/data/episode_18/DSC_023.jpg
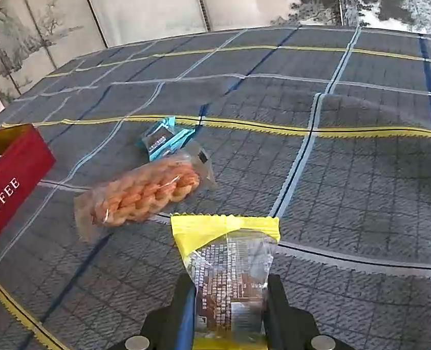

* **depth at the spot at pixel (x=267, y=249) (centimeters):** 11.4
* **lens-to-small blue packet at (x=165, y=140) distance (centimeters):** 25.0
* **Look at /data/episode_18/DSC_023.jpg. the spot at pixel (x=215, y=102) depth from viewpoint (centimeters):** 31.9
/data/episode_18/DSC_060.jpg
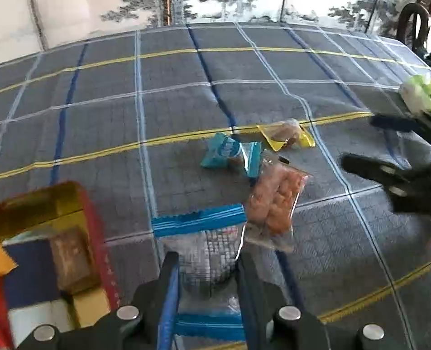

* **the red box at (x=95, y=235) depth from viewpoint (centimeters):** 18.6
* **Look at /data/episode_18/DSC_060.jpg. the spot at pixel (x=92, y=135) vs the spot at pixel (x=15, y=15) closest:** spot at pixel (x=92, y=135)
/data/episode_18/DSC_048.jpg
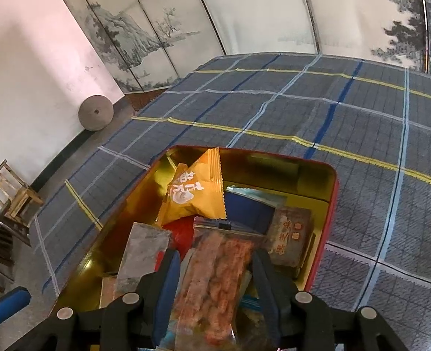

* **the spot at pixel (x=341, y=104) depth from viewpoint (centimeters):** 28.2
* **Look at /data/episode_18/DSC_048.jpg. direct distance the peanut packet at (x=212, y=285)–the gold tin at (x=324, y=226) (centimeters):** 7.9
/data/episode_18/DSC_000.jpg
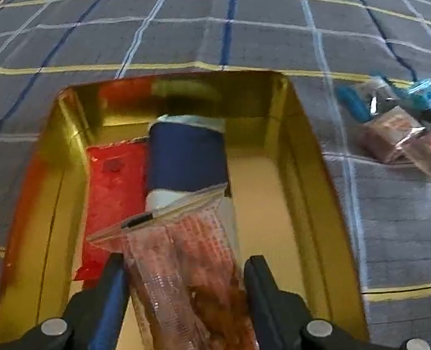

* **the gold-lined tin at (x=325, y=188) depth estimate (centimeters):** 18.5
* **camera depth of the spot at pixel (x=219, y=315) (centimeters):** 10.8
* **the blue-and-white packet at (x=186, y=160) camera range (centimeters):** 22.3
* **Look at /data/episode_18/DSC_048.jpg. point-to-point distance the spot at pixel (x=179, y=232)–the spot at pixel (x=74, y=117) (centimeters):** 298.1
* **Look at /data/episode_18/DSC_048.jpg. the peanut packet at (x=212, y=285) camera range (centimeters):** 13.0
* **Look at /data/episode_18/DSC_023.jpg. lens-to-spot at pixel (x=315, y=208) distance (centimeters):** 18.3
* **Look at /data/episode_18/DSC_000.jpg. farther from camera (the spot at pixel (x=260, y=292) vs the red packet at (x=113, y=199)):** red packet at (x=113, y=199)
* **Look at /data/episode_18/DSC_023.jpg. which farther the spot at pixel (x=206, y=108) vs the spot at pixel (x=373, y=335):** spot at pixel (x=206, y=108)
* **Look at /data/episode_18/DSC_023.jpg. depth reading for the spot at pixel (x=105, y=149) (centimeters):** 30.7
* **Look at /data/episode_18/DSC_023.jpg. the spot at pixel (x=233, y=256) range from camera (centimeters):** 11.3
